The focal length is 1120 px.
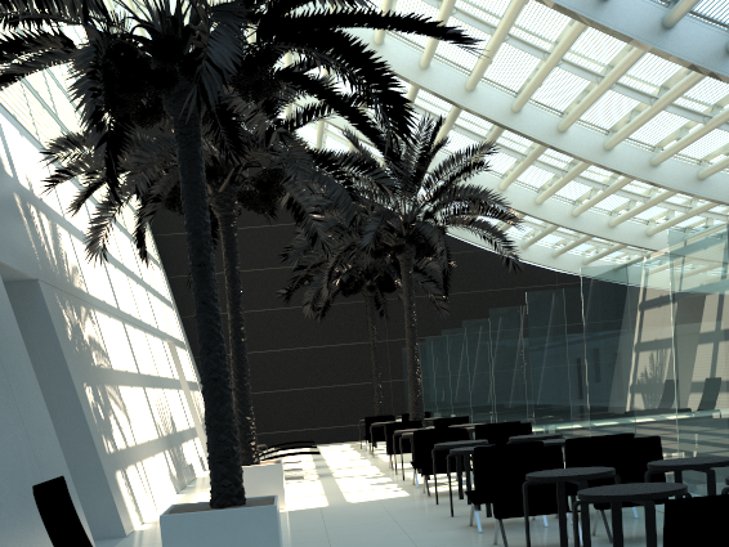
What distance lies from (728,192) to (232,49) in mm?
16300

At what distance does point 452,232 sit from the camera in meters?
34.8

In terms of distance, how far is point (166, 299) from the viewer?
3180 centimetres

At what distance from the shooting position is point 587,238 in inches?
1218

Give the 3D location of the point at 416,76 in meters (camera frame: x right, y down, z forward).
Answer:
(0.97, -3.59, 22.63)

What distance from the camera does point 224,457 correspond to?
9.83 m

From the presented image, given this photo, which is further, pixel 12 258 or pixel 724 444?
pixel 12 258

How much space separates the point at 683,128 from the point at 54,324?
492 inches

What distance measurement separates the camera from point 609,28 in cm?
1666

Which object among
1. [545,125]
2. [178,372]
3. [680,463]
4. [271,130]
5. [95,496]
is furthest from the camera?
[178,372]

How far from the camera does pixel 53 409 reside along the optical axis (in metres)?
13.6

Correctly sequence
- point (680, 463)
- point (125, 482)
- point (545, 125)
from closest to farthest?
1. point (680, 463)
2. point (125, 482)
3. point (545, 125)

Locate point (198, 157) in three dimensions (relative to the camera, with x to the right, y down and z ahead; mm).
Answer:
(-1434, -970, 10166)

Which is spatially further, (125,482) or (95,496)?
(125,482)

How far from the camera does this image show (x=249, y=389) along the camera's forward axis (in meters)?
15.7

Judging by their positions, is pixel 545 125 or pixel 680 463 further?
pixel 545 125

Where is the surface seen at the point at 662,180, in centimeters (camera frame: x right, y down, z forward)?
(572, -170, 2275)

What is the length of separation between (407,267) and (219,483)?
14.0 meters

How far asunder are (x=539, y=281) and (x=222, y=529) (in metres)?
26.9

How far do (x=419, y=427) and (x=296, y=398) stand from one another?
13.2 metres

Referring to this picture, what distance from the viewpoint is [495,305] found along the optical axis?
35.1m

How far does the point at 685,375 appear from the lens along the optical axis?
31.6 ft

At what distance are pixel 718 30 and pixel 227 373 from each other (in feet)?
32.6
